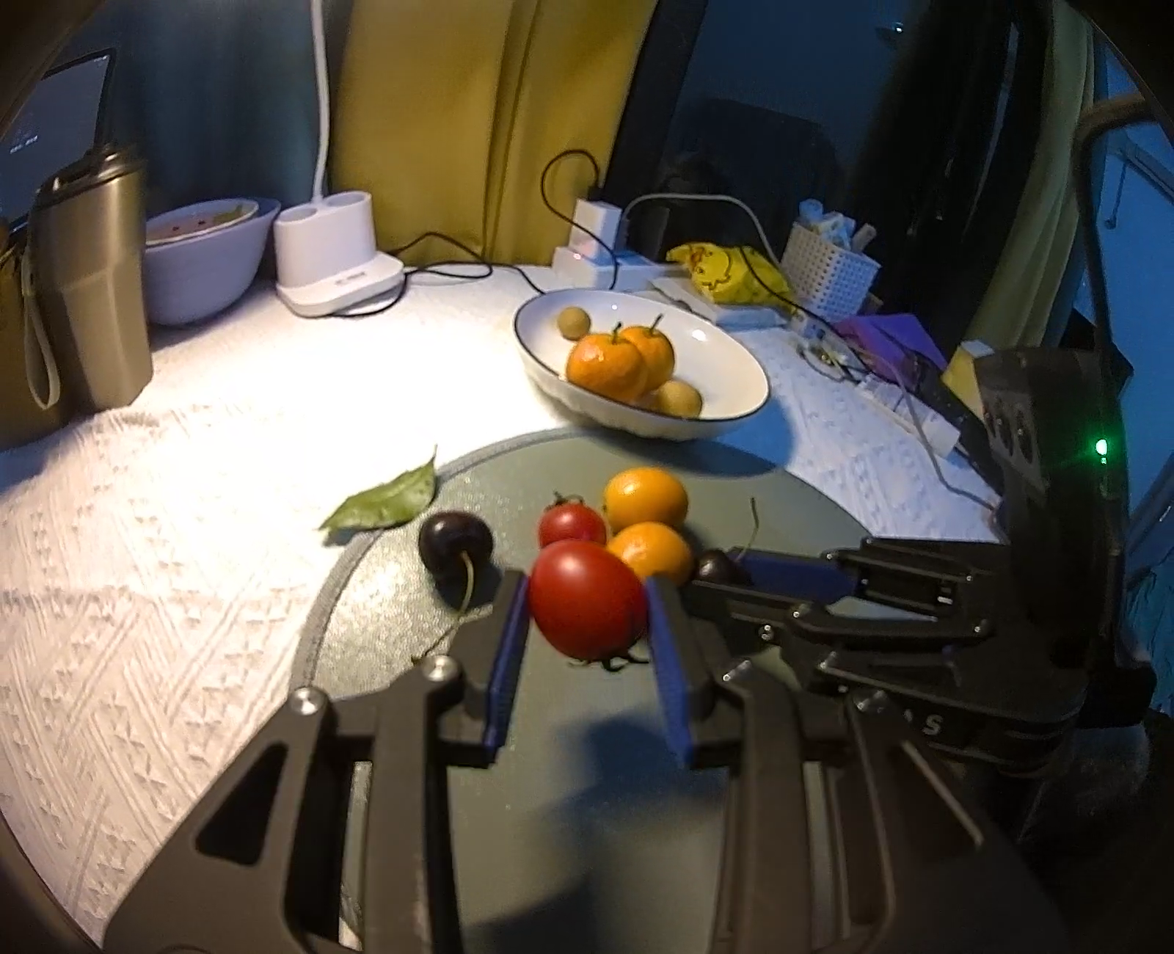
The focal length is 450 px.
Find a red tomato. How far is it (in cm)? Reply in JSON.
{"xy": [588, 604], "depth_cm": 10.5}
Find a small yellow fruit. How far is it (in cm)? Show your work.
Pixel: (642, 494)
Edge pixels: (603, 502), (686, 494)
Span in the image = sqrt((686 - 603)^2 + (502 - 494)^2) = 83 px
True span ≈ 3.6 cm
Depth = focal length * true span / span in the image = 450 * 3.6 / 83 = 19.5 cm
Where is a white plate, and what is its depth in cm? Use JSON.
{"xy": [731, 382], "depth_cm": 30.4}
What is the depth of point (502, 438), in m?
0.234
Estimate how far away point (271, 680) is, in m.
0.116
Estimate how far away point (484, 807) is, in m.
0.108
